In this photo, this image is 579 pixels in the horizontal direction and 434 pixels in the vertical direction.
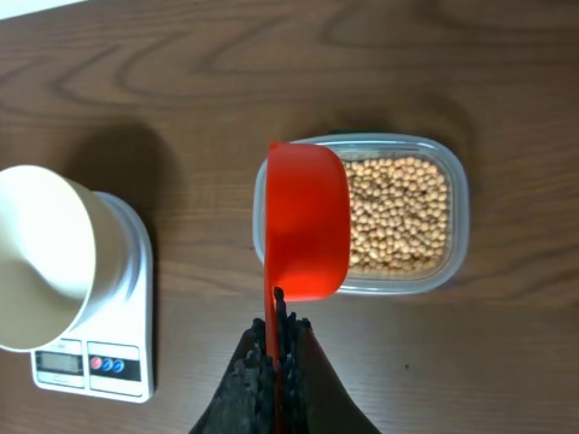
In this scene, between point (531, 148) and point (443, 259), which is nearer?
point (443, 259)

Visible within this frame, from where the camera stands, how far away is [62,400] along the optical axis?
1.441ft

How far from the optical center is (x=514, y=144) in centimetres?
34.6

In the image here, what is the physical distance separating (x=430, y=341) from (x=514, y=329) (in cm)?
6.8

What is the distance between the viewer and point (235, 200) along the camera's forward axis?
0.402m

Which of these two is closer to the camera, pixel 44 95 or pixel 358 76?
pixel 358 76

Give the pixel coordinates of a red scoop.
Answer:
(304, 223)

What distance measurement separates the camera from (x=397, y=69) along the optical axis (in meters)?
0.372

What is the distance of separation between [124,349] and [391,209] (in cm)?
30.4

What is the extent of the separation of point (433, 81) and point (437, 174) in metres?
0.112

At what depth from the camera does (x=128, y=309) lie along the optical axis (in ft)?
1.309

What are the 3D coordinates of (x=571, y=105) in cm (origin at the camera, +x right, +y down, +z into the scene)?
(23.5, -9.3, 33.8)

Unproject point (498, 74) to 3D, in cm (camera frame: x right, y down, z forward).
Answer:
(18.3, -12.6, 35.2)

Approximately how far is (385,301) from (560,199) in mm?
168

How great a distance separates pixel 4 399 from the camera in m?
0.459

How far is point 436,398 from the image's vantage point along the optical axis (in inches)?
13.75

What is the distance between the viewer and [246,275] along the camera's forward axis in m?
0.395

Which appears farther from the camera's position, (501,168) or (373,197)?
(501,168)
